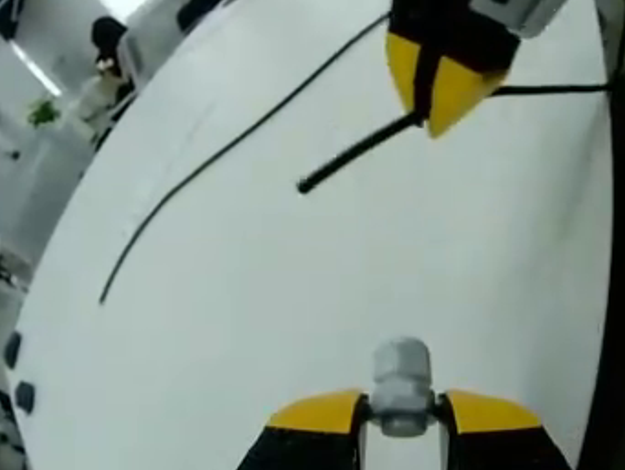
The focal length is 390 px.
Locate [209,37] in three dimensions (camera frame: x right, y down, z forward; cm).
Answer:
(-30.9, -52.7, 94.3)

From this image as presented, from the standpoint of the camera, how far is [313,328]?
0.273m

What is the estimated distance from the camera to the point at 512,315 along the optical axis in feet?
0.639

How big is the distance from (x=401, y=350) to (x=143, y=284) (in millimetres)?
411

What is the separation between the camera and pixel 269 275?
0.325 m

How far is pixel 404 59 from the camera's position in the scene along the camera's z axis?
15.1cm

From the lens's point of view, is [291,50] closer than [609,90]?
No

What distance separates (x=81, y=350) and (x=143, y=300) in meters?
0.182

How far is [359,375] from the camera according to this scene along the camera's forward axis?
23.4 cm

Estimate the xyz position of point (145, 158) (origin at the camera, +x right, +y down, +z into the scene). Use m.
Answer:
(-0.322, -0.137, 0.674)

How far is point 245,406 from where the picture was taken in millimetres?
272

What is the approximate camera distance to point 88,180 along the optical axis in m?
0.899

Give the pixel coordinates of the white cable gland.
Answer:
[399,377]

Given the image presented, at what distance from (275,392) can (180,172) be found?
37.7 cm

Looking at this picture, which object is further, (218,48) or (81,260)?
(218,48)

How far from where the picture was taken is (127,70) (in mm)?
2025

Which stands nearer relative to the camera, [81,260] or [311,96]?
[311,96]

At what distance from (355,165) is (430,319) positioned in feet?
0.523
